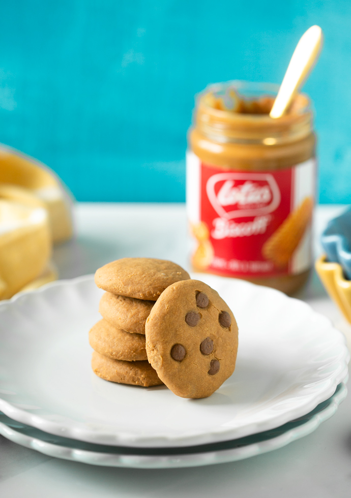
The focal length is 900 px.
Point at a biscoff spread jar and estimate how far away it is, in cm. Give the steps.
Position in the image: (251, 185)
Endpoints: (240, 81), (261, 284)
Apparent size = √((261 − 240)² + (284 − 81)²) = 204 px
Actual size ≈ 12.8 cm
Distance = focal length × actual size / apparent size = 900 × 12.8 / 204 = 56.5 cm
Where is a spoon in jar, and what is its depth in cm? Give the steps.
Position in the image: (298, 69)
Endpoints: (274, 117), (318, 26)
Apparent size = √((318 − 274)² + (117 − 26)²) = 101 px
Actual size ≈ 6.2 cm
Distance = focal length × actual size / apparent size = 900 × 6.2 / 101 = 55.2 cm
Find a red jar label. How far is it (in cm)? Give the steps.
Position in the image: (251, 218)
Endpoints: (187, 206), (310, 229)
Apparent size = √((310 − 187)² + (229 − 206)²) = 125 px
Actual size ≈ 7.8 cm
Distance = focal length × actual size / apparent size = 900 × 7.8 / 125 = 56.2 cm
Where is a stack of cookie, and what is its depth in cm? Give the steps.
Position in the image: (128, 317)
Endpoints: (114, 381), (142, 257)
Apparent size = √((142 − 114)² + (381 − 257)²) = 127 px
Actual size ≈ 6.3 cm
Distance = focal length × actual size / apparent size = 900 × 6.3 / 127 = 44.6 cm
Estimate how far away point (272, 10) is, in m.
0.735
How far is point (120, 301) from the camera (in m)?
0.446
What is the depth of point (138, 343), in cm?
44.2
